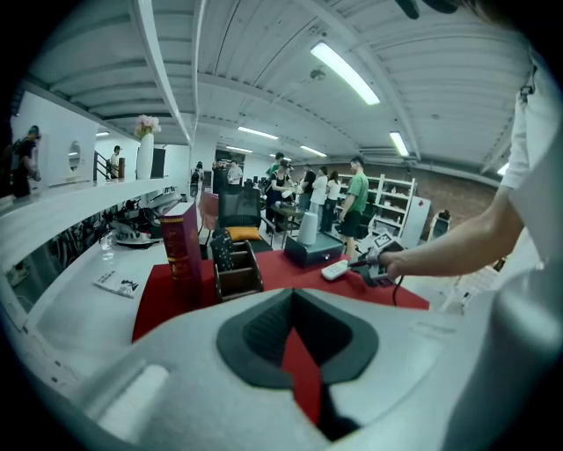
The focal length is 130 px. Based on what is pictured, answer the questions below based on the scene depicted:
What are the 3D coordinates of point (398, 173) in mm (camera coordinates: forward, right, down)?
(3365, 3497, -1565)

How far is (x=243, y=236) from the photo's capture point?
1297mm

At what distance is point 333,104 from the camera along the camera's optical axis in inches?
81.05

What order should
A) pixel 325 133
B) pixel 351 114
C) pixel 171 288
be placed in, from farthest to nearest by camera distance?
pixel 325 133 → pixel 351 114 → pixel 171 288

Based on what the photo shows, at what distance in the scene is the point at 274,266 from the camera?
481 millimetres

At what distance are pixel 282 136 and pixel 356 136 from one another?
2.45 m

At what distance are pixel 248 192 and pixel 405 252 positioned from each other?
1495mm

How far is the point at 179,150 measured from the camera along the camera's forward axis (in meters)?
3.25

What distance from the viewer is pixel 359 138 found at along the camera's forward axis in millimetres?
3274

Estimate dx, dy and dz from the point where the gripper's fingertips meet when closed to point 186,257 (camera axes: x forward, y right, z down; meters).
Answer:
(0.111, -0.208, 0.015)

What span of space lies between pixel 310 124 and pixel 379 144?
2.19 m

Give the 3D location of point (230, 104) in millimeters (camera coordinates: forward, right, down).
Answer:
(2380, -1358, -2826)

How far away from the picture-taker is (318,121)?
2.71 metres

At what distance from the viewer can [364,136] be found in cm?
300.8

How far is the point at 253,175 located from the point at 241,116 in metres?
2.26

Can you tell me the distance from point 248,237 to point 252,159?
444.0 cm

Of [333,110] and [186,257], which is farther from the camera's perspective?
[333,110]

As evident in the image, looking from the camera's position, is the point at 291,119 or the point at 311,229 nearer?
the point at 311,229

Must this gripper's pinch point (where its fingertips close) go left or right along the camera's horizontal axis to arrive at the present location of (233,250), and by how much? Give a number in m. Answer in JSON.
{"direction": "left", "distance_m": 0.160}

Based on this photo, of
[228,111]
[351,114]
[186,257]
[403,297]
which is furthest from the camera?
[228,111]

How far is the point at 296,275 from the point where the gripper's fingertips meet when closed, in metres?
0.36

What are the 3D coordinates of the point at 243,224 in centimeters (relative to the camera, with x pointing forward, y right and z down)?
(144.1, -50.2, 1.2)

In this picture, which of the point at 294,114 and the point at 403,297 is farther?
the point at 294,114

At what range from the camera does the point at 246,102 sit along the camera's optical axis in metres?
2.32

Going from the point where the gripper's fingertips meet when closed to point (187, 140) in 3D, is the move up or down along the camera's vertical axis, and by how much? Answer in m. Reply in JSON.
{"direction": "up", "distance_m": 0.885}

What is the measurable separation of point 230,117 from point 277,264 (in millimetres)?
4391

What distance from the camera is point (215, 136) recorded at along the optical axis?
12.863 ft
